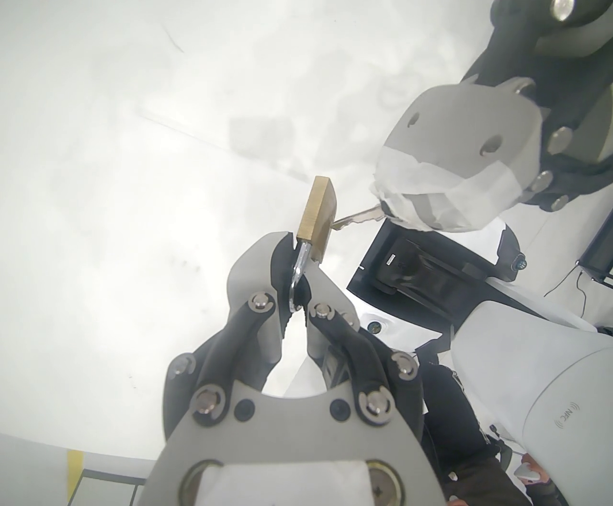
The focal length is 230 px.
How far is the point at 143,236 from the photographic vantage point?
262mm

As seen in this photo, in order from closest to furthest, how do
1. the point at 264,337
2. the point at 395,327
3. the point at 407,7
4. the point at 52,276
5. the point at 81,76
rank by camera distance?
1. the point at 264,337
2. the point at 81,76
3. the point at 407,7
4. the point at 52,276
5. the point at 395,327

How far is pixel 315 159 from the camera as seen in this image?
10.66 inches

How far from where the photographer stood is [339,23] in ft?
0.730

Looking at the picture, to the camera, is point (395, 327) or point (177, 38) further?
point (395, 327)

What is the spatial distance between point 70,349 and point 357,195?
44.7 centimetres

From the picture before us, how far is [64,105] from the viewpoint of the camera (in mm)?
200

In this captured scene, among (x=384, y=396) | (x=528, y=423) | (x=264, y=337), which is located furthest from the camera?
(x=528, y=423)

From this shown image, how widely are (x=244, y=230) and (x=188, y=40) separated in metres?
0.196

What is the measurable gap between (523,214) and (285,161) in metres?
1.523

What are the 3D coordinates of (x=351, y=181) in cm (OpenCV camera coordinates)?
(6.8, -9.0, 29.1)

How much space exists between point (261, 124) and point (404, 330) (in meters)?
0.843

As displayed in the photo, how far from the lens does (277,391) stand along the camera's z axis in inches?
16.30

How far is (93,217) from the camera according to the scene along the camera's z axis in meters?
0.243

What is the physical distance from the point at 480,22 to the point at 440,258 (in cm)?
67.5

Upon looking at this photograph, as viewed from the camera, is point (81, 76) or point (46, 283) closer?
point (81, 76)

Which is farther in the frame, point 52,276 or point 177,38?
point 52,276

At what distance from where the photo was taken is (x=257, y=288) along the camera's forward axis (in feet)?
0.289

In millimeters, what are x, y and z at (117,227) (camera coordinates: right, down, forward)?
(-205, -28, 252)

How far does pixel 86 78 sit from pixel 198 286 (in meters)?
0.244

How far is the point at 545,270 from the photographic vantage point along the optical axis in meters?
1.351

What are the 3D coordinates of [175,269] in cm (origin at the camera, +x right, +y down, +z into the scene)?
(-15.3, 2.1, 28.4)

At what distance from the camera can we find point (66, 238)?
24.4 cm
